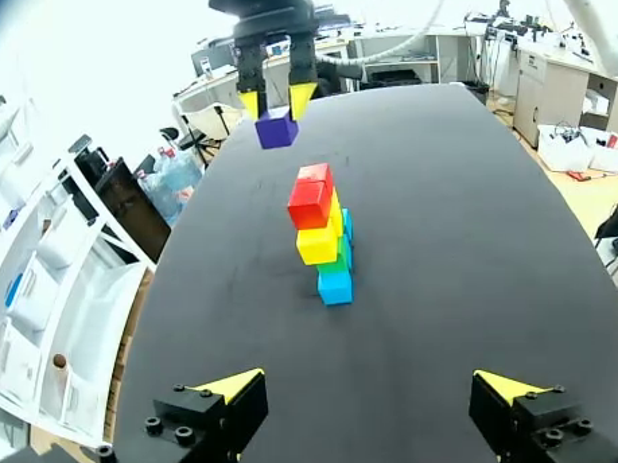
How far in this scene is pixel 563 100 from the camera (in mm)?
1208

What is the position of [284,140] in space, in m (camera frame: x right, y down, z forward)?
(-0.025, -0.086, 0.259)

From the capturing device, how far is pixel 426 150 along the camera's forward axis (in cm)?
46.6

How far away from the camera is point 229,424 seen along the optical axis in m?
0.072

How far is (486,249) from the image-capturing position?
11.45 inches

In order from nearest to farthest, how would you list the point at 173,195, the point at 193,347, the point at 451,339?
the point at 451,339 < the point at 193,347 < the point at 173,195

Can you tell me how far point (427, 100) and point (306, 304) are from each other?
1.976 ft

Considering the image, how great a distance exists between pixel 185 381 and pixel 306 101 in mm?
334

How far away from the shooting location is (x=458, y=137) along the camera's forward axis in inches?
18.63

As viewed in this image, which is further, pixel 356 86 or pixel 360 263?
pixel 356 86

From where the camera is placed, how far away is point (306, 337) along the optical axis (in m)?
0.287

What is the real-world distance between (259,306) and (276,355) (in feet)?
0.233

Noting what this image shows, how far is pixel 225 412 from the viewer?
7.2 cm

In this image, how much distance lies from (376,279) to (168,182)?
207.3 centimetres

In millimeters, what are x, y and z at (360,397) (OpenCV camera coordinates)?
(42, 152, 225)

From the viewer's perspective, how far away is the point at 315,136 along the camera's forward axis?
23.95 inches

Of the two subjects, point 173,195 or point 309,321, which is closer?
point 309,321

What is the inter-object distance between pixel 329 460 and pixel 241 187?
47.5cm

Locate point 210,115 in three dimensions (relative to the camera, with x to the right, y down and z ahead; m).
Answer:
(-0.725, -0.832, 1.820)

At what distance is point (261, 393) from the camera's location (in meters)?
0.097

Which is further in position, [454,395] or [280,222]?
[280,222]

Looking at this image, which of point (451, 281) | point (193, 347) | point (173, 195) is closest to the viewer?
point (451, 281)

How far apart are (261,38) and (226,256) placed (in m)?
0.299
